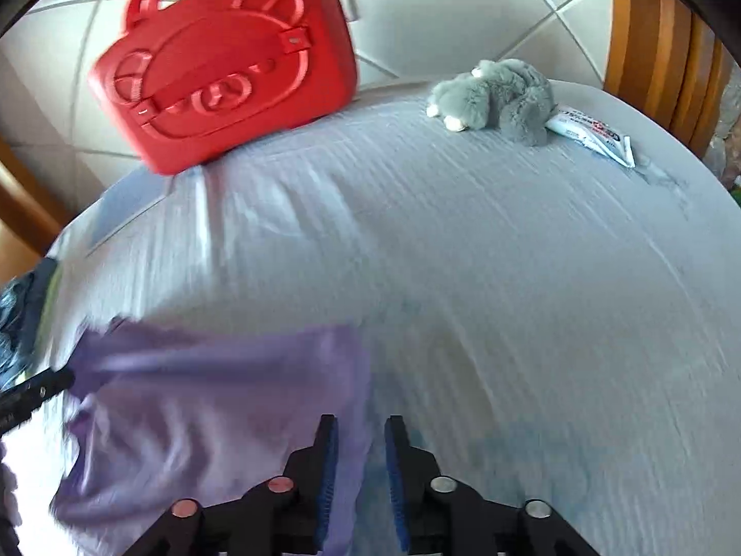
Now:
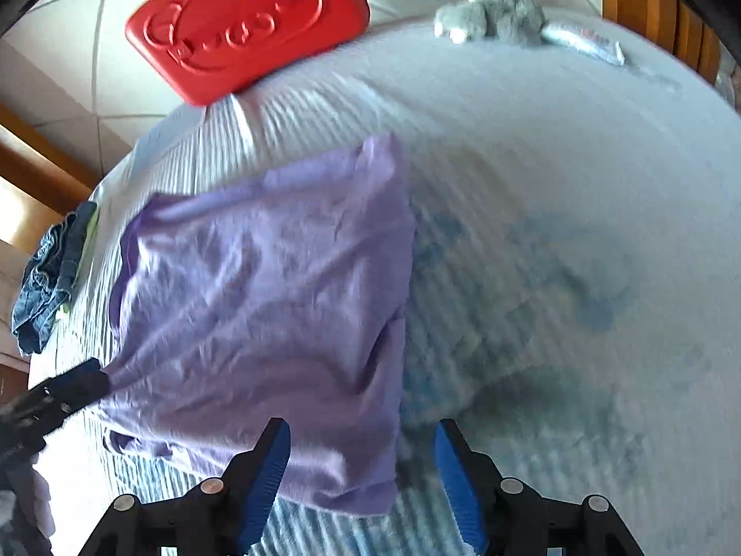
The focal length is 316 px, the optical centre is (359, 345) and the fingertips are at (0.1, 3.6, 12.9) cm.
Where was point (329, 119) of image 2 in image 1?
[293, 243]
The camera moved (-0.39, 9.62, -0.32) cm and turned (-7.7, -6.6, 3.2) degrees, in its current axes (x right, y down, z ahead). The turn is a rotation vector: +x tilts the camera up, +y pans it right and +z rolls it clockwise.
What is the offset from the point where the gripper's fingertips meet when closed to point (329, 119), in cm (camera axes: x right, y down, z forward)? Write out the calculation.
Same point in image 1: (293, 243)
Lens distortion: too large to triangulate
Depth ~ 23.5 cm
Right of the camera ~ -2.8 cm
Down from the camera ~ -20.7 cm
From the fingertips = (right, down, depth) - fingertips = (-2.8, -20.7, 23.5) - (0.1, 3.6, 12.9) = (-2.9, -24.3, 10.6) cm
Between the fingers? no
